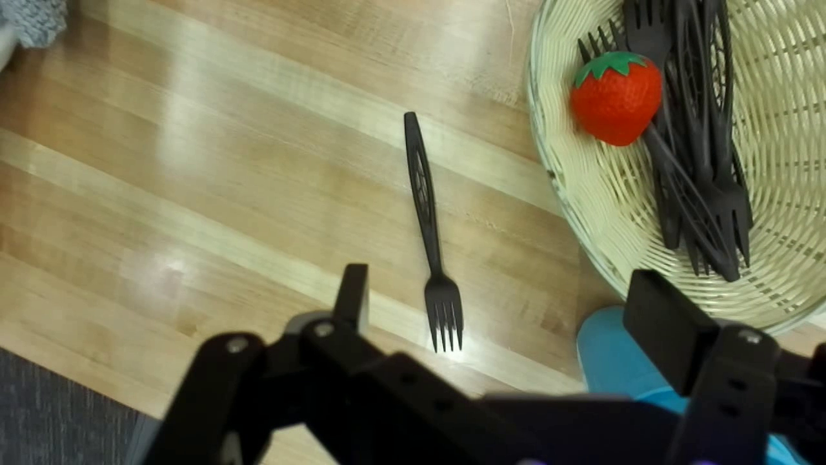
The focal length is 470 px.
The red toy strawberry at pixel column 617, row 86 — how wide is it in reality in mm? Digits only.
46

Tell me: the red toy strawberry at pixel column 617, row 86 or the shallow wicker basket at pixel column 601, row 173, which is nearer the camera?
red toy strawberry

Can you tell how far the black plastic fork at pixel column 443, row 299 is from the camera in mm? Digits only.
341

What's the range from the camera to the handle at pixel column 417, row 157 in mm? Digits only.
319

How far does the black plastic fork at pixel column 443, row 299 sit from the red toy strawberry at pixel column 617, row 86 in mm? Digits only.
179

